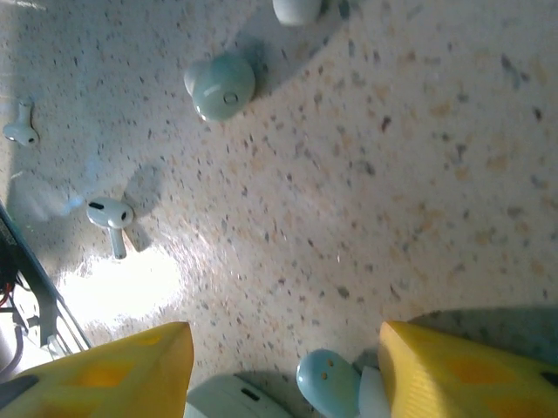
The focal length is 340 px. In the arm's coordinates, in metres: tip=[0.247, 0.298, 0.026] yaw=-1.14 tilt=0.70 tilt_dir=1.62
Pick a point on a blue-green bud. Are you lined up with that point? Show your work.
Blue-green bud: pixel (327, 383)
Where the gripper would land if lowered straight down: (319, 314)
Offset right in the picture ~ 0.012 m
Offset up in the picture ~ -0.011 m
Picture right, in the arm's axes = (cos(yaw), sin(yaw)) = (cos(-1.14), sin(-1.14)) = (0.418, -0.909)
Picture up, in the arm's axes = (-sin(yaw), cos(yaw)) = (0.909, 0.418)
Move = offset right * picture right + offset up * picture up = 0.012 * (0.418, -0.909) + (-0.011) * (0.909, 0.418) = (-0.005, -0.016) m
New position = tip + move = (0.247, 0.298) + (-0.005, -0.016) = (0.242, 0.282) m
Distance to move = sqrt((-0.005)**2 + (-0.016)**2) = 0.017 m
Lined up (within 0.02 m)? 0.017 < 0.02, so yes
